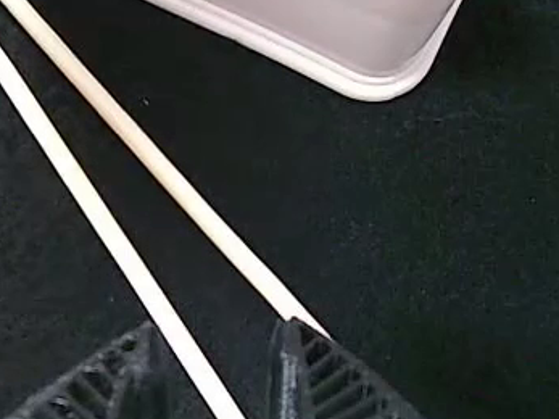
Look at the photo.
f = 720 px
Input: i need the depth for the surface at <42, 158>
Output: I'd say 7.7 inches.
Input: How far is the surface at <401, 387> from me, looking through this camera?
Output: Around 7.3 inches.
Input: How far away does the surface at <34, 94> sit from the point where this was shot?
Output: Looks like 7.9 inches.
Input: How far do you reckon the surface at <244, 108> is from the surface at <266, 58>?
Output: Best guess: 0.7 inches.
